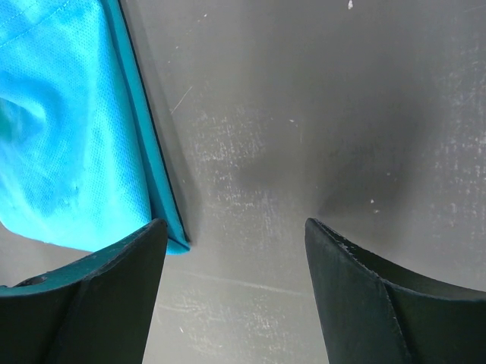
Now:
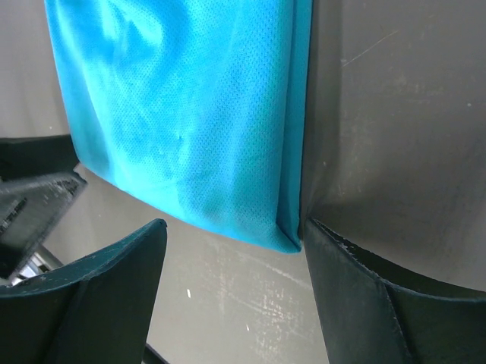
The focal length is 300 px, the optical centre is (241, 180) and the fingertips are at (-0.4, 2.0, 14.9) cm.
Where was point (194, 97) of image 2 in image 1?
[79, 154]
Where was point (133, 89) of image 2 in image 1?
[33, 158]
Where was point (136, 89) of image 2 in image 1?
[35, 158]
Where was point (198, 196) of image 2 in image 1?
[102, 227]
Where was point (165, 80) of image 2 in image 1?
[58, 146]
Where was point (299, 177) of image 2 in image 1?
[170, 195]
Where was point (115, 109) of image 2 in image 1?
[22, 177]
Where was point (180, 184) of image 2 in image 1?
[85, 223]
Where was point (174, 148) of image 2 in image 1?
[74, 196]
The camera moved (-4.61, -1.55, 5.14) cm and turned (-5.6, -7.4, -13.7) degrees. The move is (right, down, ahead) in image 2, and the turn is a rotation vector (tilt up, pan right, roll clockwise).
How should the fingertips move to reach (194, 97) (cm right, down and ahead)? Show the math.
Match in image 1: (79, 154)
Lens distortion: small
Without the rotation = (79, 154) rotated by (5.6, 7.4, 13.7) degrees = (137, 95)
Disparity in x = 137 − 194 = -57 px
Pixels from centre = 137 − 241 = -104 px
Depth = (focal length × move right − pixels from centre × move ahead) ÷ disparity = (300 × (-4.61) − (-104) × 5.14) ÷ (-57) = (-1383 − (-534.56)) ÷ (-57) = -848.44 ÷ (-57) = 14.9 cm
Right of the camera = (x − centre x) × depth ÷ focal length = (194 − 241) × 14.9 ÷ 300 = -2.3 cm
Down from the camera = (y − centre y) × depth ÷ focal length = (97 − 180) × 14.9 ÷ 300 = -4.1 cm
Offset = (right, down, depth) − fingertips = (-2.3, -4.1, 14.9) − (-0.4, 2.0, 14.9) = (-1.9, -6.1, 0.0) cm
Is that point where the fingertips would close? no
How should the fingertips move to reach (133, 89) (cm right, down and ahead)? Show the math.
Match in image 1: (33, 158)
Lens distortion: small
Without the rotation = (33, 158) rotated by (5.6, 7.4, 13.7) degrees = (96, 89)
Disparity in x = 96 − 133 = -37 px
Pixels from centre = 96 − 241 = -145 px
Depth = (focal length × move right − pixels from centre × move ahead) ÷ disparity = (300 × (-4.61) − (-145) × 5.14) ÷ (-37) = (-1383 − (-745.3)) ÷ (-37) = -637.7 ÷ (-37) = 17.2 cm
Right of the camera = (x − centre x) × depth ÷ focal length = (133 − 241) × 17.2 ÷ 300 = -6.2 cm
Down from the camera = (y − centre y) × depth ÷ focal length = (89 − 180) × 17.2 ÷ 300 = -5.2 cm
Offset = (right, down, depth) − fingertips = (-6.2, -5.2, 17.2) − (-0.4, 2.0, 14.9) = (-5.8, -7.2, 2.3) cm
Is that point where the fingertips would close? no
